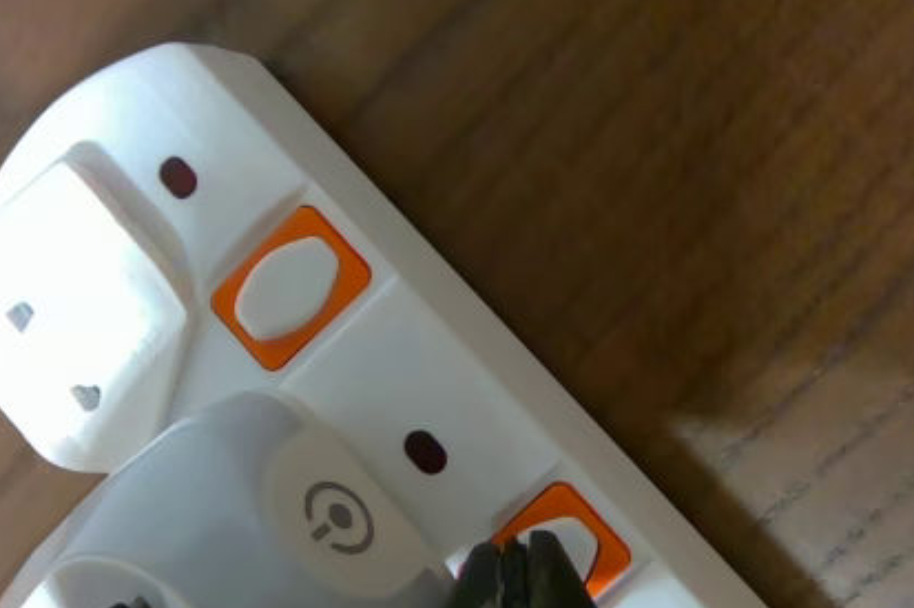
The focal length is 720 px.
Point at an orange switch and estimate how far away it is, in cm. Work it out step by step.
Position in the image: (302, 277)
Edge pixels: (237, 337), (342, 238)
Size in the image = √((342 - 237)² + (337 - 238)²) = 144 px
Physical size ≈ 2.1 cm
Distance = focal length × physical size / size in the image = 720 × 2.1 / 144 = 10.5 cm
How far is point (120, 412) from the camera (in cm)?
11.3
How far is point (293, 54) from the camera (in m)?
0.120
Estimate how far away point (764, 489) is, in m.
0.110
